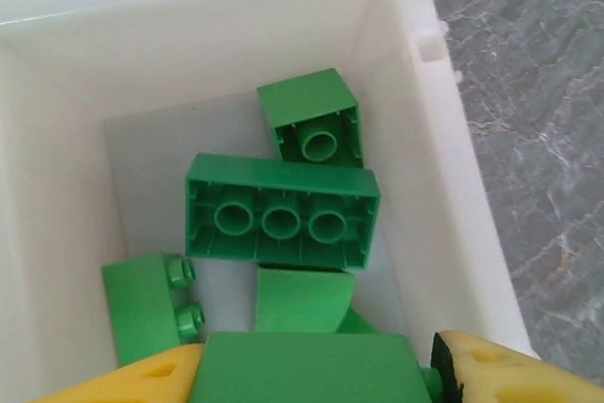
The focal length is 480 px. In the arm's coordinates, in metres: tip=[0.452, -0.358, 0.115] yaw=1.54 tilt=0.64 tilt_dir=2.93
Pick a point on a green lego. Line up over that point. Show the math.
Green lego: at (155, 318)
Going straight down, the gripper lands at: (327, 363)
Gap right in the image ≈ -0.046 m
Gap up in the image ≈ 0.005 m
Image right, in the arm's axes = (cos(yaw), sin(yaw)) = (cos(1.54), sin(1.54)) = (0.031, 1.000)
Image up, in the arm's axes = (-sin(yaw), cos(yaw)) = (-1.000, 0.031)
Move = gap right × image right + gap up × image up = -0.046 × (0.031, 1.000) + 0.005 × (-1.000, 0.031) = (-0.006, -0.046) m
New position = tip + move = (0.452, -0.358) + (-0.006, -0.046) = (0.446, -0.404) m
Length of the move = √((-0.006)² + (-0.046)²) = 0.046 m
Lined up before moving (within 0.02 m)? 0.046 ≥ 0.02, so no
